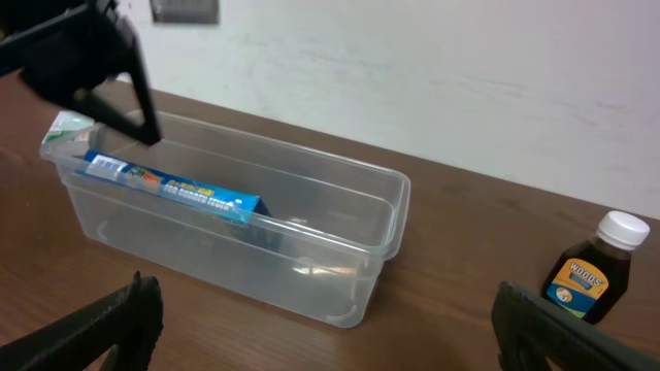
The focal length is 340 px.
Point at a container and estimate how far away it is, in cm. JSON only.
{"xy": [335, 197], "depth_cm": 35.2}
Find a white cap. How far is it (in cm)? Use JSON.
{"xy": [624, 230], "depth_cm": 26.7}
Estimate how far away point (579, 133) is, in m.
0.502
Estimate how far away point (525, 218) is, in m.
0.470
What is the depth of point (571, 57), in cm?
46.1
